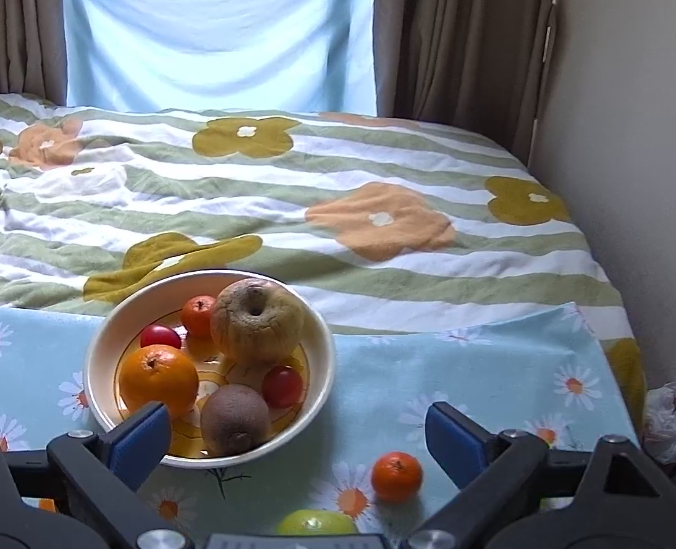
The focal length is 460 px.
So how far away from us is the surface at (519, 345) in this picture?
Estimated at 431 millimetres.
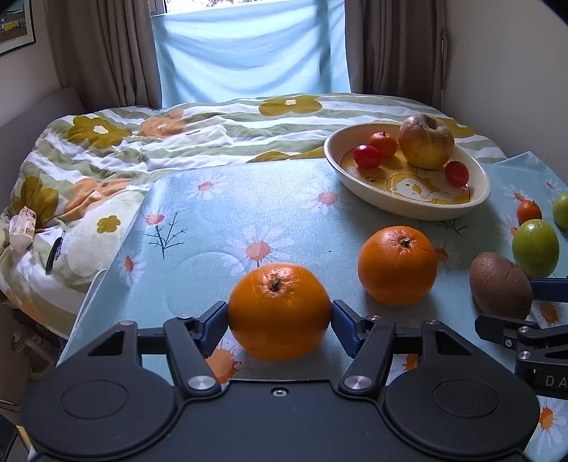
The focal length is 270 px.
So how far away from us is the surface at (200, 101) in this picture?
Estimated at 1376 millimetres.
